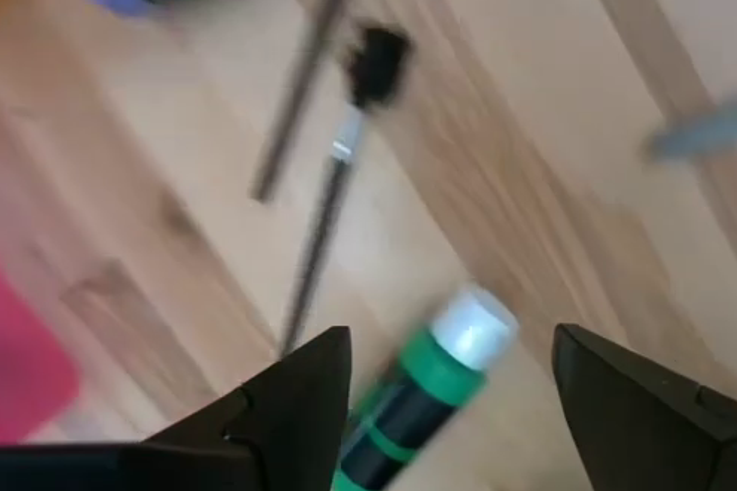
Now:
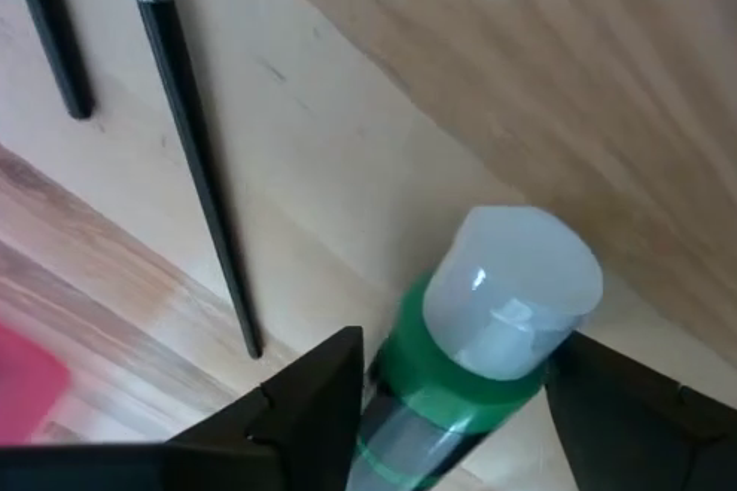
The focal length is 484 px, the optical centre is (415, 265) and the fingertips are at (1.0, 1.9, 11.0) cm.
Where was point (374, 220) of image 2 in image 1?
[396, 289]
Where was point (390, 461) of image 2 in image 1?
[388, 433]
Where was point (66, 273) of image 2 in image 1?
[159, 300]
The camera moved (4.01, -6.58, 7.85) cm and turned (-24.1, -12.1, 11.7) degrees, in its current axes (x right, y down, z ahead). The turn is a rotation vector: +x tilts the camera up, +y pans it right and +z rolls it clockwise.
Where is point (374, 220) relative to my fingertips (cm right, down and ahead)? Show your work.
In image 1: (396, 289)
Lens distortion: small
With the camera's turn undone = (396, 289) rotated by (24.1, 12.1, -11.7) degrees = (486, 69)
Disparity in y = 69 − 220 = -151 px
Pixels from centre = 69 − 265 = -196 px
Depth = (focal length × move down − pixels from centre × move ahead) / disparity = (484 × (-6.58) − (-196) × 7.85) / (-151) = (-3184.72 − (-1538.6)) / (-151) = -1646.12 / (-151) = 10.9 cm
Right of the camera = (x − centre x) × depth / focal length = (374 − 415) × 10.9 / 484 = -0.9 cm
Down from the camera = (y − centre y) × depth / focal length = (220 − 265) × 10.9 / 484 = -1.0 cm
Offset = (right, down, depth) − fingertips = (-0.9, -1.0, 10.9) − (1.0, 1.9, 11.0) = (-1.9, -2.9, -0.1) cm
Would the fingertips close on that exact spot? no
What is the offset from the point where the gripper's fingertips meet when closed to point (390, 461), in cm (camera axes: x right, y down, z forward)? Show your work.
In image 1: (388, 433)
Lens distortion: small
With the camera's turn undone = (388, 433) rotated by (24.1, 12.1, -11.7) degrees = (503, 216)
Disparity in y = 216 − 461 = -245 px
Pixels from centre = 216 − 265 = -49 px
Depth = (focal length × move down − pixels from centre × move ahead) / disparity = (484 × (-6.58) − (-49) × 7.85) / (-245) = (-3184.72 − (-384.65)) / (-245) = -2800.07 / (-245) = 11.4 cm
Right of the camera = (x − centre x) × depth / focal length = (390 − 415) × 11.4 / 484 = -0.6 cm
Down from the camera = (y − centre y) × depth / focal length = (461 − 265) × 11.4 / 484 = 4.6 cm
Offset = (right, down, depth) − fingertips = (-0.6, 4.6, 11.4) − (1.0, 1.9, 11.0) = (-1.6, 2.7, 0.4) cm
Would the fingertips close on that exact spot? no
